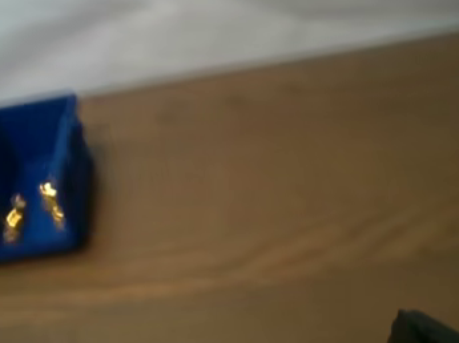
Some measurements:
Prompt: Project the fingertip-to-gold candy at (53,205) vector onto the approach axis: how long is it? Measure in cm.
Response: 24.3 cm

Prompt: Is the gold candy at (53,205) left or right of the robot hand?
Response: left

